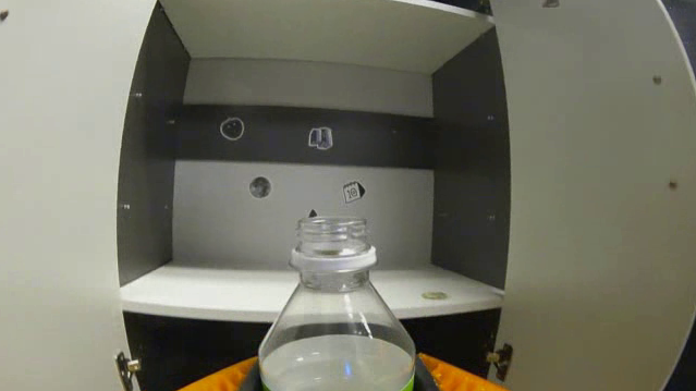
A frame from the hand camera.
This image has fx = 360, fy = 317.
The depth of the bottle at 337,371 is 10.3 cm.
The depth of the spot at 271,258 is 59.1 cm.
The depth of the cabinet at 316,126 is 61.8 cm.
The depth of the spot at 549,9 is 30.3 cm.
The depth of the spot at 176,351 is 50.9 cm.
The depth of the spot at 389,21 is 47.2 cm.
